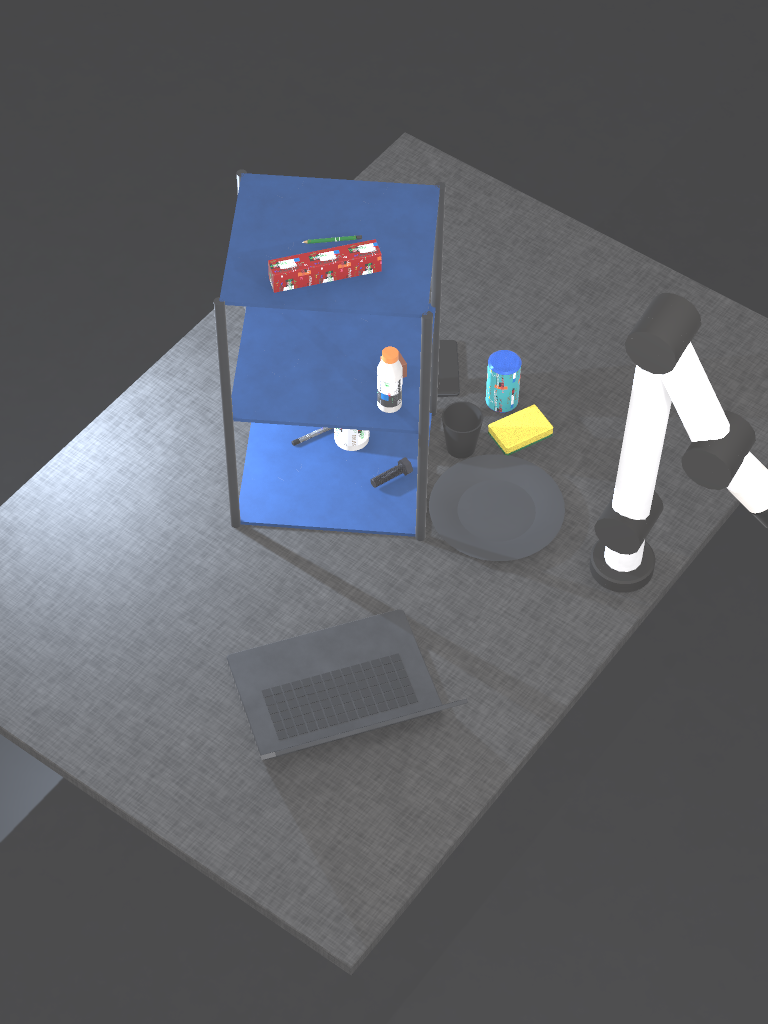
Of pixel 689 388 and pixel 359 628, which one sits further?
pixel 359 628

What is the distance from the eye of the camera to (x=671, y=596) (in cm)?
515.7

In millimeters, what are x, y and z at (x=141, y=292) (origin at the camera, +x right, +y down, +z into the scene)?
(-615, -557, 5730)

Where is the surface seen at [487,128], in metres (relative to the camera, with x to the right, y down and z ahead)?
(0.280, -1.037, 6.111)

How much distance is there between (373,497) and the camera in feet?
14.39

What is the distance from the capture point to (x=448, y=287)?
4744 mm

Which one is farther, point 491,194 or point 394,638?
point 491,194

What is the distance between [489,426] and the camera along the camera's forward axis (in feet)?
14.69

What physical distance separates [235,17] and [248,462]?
92.38 inches

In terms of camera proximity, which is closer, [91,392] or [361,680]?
[361,680]

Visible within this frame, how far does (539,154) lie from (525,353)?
1.56 m

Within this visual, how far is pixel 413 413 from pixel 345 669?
19.06 inches

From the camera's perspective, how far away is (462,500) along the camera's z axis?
4.39 meters

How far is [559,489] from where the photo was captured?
4.39m

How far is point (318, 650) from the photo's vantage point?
416.1 cm

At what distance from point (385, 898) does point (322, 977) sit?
0.77 metres

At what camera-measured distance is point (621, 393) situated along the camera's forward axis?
14.980 ft
